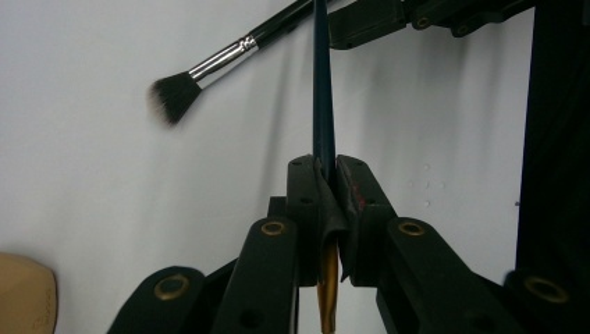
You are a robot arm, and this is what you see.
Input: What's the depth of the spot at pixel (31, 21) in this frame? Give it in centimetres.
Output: approx. 21.3 centimetres
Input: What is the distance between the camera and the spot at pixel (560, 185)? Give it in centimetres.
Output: approx. 24.3 centimetres
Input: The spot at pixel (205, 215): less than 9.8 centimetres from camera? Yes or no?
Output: no
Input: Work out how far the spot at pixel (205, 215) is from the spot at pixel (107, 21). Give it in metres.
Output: approx. 0.153 metres
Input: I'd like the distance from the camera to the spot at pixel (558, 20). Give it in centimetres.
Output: approx. 21.3 centimetres
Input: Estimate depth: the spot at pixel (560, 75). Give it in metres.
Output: approx. 0.233 metres
